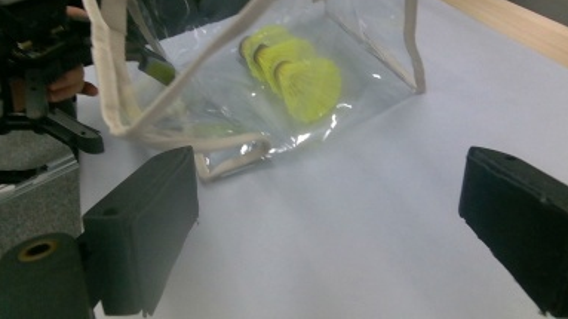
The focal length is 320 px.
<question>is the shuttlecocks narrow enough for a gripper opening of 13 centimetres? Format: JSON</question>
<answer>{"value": true}</answer>
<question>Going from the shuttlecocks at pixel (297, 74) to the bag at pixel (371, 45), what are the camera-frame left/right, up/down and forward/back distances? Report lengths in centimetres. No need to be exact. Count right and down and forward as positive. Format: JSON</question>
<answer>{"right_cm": 9, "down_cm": -5, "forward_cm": 9}</answer>
